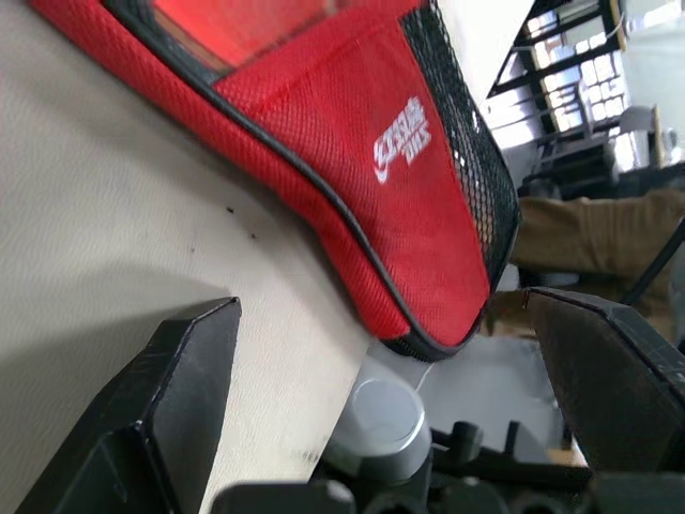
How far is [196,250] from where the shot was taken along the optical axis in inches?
4.01

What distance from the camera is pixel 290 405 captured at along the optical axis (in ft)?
0.402

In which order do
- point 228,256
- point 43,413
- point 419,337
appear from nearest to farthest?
point 43,413 < point 228,256 < point 419,337

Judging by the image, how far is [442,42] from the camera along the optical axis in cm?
18.9

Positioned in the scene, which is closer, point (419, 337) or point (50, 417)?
point (50, 417)

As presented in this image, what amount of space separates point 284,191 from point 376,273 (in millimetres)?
40

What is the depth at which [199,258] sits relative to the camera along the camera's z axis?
103 mm

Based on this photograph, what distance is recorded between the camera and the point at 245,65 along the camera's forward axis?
97 mm

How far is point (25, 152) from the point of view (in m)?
0.076

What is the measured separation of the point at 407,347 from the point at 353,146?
0.246ft

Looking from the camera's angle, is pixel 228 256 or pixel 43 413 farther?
pixel 228 256

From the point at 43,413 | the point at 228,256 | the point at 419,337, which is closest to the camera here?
the point at 43,413

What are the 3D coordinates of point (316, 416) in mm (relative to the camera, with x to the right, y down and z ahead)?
(-8, 49, 130)

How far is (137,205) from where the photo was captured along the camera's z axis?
92 mm

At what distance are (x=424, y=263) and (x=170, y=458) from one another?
0.110 m

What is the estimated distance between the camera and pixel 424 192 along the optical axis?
0.159 m

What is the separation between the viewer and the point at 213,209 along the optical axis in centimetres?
10.5

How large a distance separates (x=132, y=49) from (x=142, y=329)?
57mm

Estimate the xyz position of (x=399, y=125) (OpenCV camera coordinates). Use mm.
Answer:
(20, -47, 150)

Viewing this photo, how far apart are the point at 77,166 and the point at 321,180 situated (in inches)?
2.13

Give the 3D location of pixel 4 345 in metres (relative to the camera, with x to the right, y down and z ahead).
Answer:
(-0.060, 0.015, 0.074)

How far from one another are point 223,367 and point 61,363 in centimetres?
3.1
